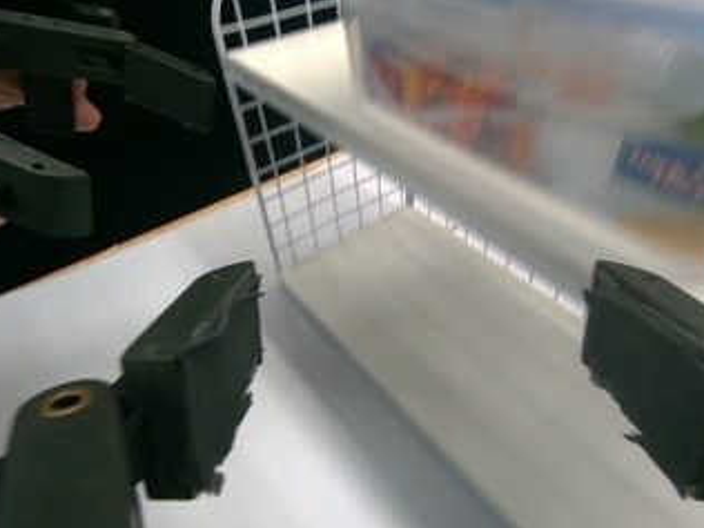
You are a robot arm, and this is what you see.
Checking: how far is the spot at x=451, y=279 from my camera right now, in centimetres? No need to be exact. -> about 40 cm
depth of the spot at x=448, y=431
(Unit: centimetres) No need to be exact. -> about 31 cm
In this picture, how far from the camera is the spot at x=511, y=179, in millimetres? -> about 168 mm
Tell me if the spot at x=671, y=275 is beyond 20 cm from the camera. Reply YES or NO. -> NO
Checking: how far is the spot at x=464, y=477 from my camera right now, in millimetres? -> about 290 mm
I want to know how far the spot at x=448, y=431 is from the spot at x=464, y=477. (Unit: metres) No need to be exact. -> about 0.03 m
